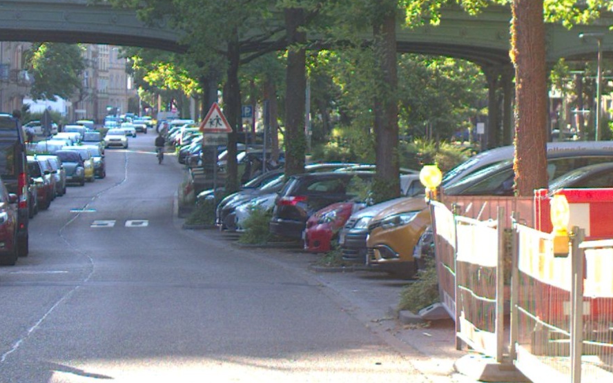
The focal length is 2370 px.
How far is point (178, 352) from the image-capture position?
55.3 feet

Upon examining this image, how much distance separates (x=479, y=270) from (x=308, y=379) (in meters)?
3.03

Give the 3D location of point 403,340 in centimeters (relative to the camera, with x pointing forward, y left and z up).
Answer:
(1882, -77, -117)

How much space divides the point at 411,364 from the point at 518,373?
152cm

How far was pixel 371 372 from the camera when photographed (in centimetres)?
1569

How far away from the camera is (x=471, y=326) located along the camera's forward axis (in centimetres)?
2020

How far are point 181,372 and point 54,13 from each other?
165 feet

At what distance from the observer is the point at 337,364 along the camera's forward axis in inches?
641

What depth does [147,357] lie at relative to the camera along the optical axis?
16486 millimetres

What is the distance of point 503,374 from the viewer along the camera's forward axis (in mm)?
15183

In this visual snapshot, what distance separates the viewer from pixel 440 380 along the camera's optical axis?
1536 cm

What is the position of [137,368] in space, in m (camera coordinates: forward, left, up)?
(15.63, 1.12, -1.17)

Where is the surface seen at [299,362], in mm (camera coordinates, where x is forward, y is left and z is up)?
(16531, 49, -1186)

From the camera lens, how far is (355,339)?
18.7m

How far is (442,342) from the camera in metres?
18.6
